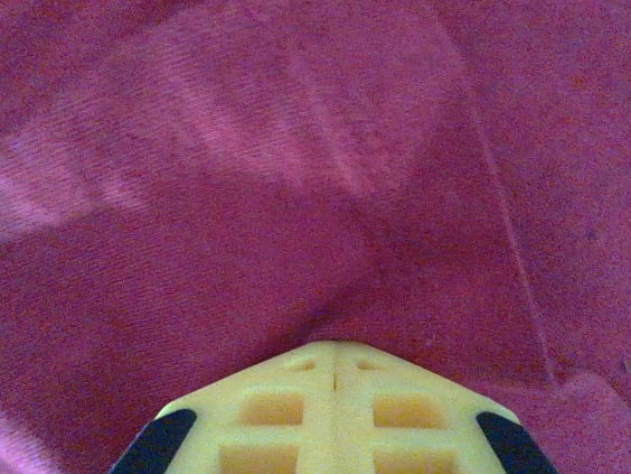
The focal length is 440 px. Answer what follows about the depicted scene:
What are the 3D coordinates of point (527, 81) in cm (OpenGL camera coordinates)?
(3.8, 2.8, -7.7)

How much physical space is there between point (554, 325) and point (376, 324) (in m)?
0.037

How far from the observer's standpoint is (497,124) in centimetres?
7.8

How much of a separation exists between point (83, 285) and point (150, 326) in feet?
0.048

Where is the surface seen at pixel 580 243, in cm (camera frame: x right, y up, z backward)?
(5.2, -0.1, -8.4)

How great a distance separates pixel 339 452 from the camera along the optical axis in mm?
56

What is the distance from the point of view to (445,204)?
80mm

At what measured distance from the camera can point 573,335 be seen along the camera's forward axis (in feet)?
0.292

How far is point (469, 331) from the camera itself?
0.086m

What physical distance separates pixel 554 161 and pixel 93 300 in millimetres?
91

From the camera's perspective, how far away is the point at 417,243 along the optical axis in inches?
3.28

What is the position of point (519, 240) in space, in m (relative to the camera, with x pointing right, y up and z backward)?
(0.040, -0.001, -0.083)

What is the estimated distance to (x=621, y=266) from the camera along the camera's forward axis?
8.6cm

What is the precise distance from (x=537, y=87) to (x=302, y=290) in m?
0.057

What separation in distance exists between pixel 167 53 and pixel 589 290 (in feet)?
0.303

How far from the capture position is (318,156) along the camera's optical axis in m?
0.078

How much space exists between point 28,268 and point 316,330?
56 millimetres

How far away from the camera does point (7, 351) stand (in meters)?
0.084
